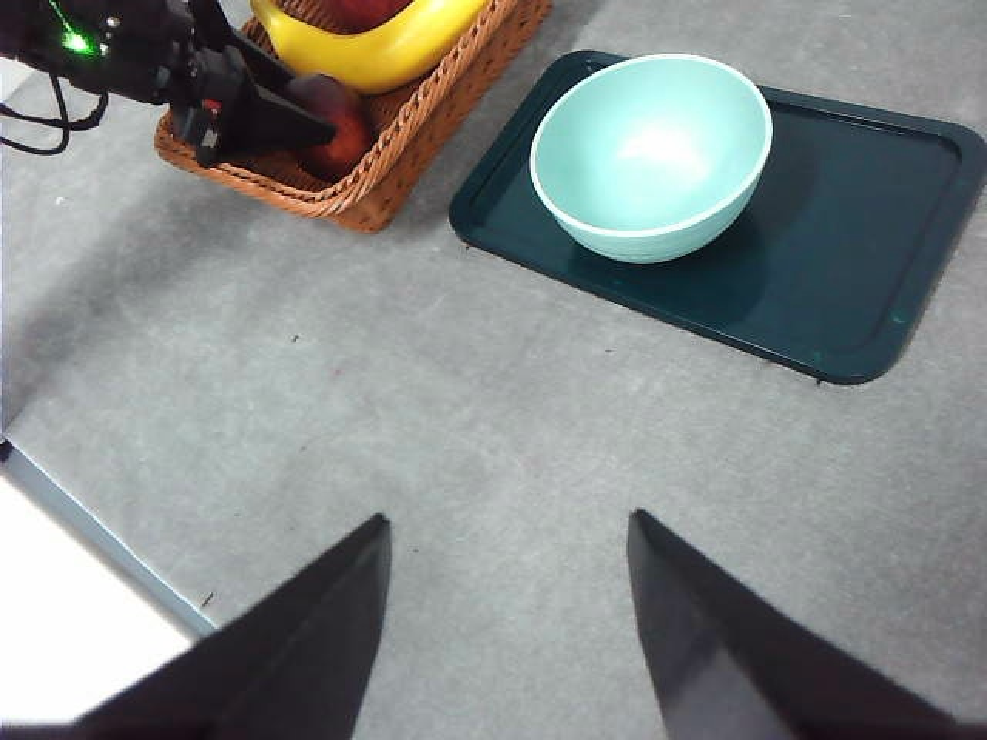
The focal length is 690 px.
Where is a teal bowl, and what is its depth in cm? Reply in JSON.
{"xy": [650, 154], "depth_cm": 40.4}
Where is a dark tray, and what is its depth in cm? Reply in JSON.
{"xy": [818, 284], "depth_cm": 35.1}
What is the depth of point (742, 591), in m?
0.09
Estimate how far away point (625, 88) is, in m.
0.39
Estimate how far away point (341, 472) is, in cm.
38.0
